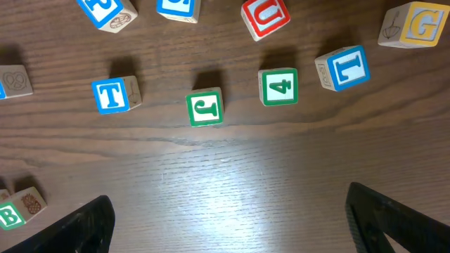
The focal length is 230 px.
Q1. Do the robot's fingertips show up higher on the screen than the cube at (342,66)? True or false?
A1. False.

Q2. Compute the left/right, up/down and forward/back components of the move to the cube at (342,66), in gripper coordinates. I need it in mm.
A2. Right by 98 millimeters, up by 38 millimeters, forward by 120 millimeters.

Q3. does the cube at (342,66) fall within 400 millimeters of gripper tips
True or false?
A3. True.

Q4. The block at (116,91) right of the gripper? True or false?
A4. False.

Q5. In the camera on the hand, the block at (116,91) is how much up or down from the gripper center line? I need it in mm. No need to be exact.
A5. Up by 15 millimeters.

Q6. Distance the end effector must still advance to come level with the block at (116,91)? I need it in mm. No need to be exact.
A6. Approximately 124 millimeters.

